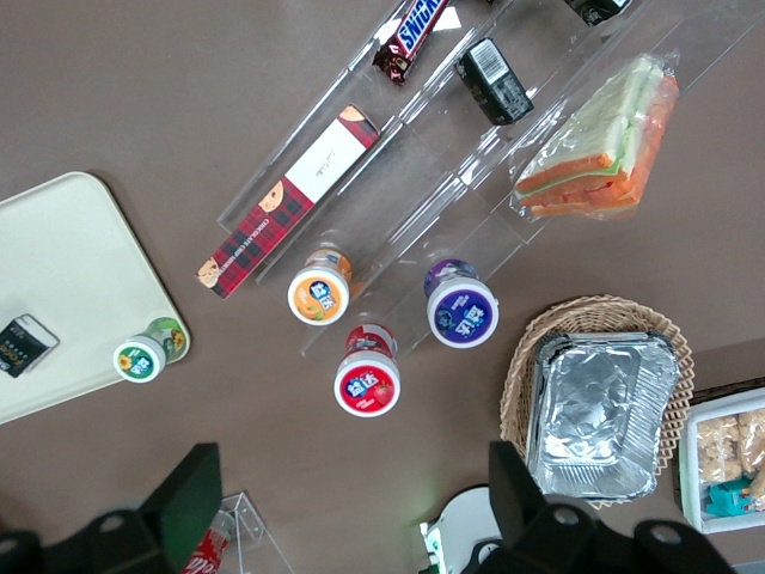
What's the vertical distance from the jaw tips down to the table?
The drop is 433 millimeters.

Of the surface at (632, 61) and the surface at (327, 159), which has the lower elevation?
The surface at (327, 159) is lower.

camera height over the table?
It's 562 millimeters up.

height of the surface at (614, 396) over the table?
It's 53 millimeters up.

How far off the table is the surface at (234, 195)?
Its height is 0 millimeters.

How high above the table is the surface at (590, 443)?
It's 54 millimeters up.

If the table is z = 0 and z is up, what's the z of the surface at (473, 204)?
Its height is 146 millimeters.

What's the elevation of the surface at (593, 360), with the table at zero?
It's 52 millimeters up.

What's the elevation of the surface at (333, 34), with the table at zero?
Its height is 0 millimeters.

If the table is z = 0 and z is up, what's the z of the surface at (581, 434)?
It's 53 millimeters up.

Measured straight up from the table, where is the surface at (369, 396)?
It's 233 millimeters up.

